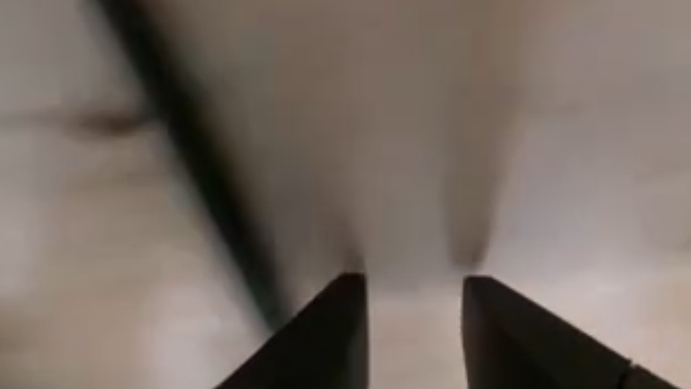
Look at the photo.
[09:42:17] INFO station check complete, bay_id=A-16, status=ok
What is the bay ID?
A-16

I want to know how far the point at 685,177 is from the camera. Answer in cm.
10.0 centimetres

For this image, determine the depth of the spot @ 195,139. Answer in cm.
9.0 centimetres

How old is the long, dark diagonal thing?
Can't tell its age from a photo.

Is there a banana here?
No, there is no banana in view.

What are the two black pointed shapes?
They are the tips of the gripper's fingers.

